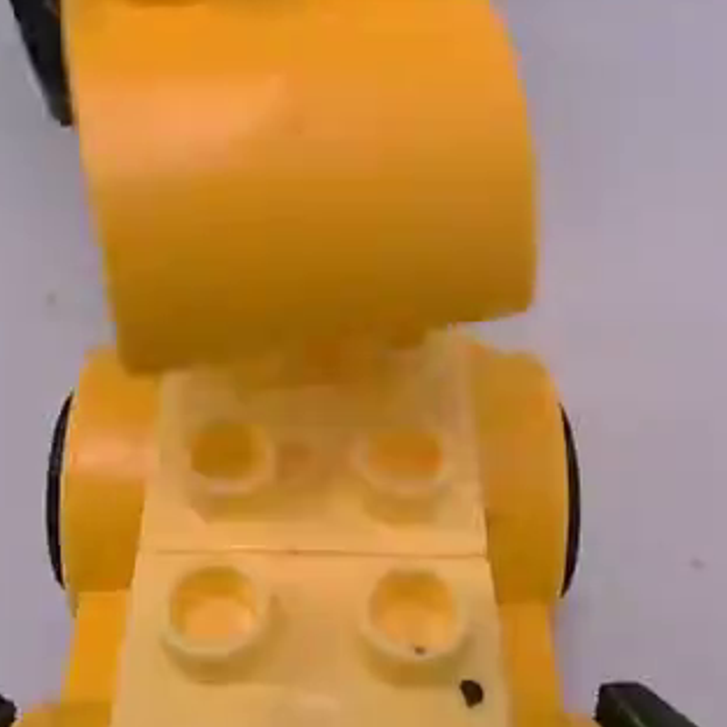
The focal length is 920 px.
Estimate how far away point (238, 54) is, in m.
0.065
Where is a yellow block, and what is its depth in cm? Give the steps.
Position in the image: (299, 106)
Edge pixels: (78, 120), (511, 53)
Size in the image = sqrt((511 - 78)^2 + (120 - 53)^2) = 438 px
True size: about 3.1 cm
Distance from the camera = focal length * true size / size in the image = 920 * 3.1 / 438 = 6.5 cm
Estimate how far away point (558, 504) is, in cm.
9.4
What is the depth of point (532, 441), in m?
0.095
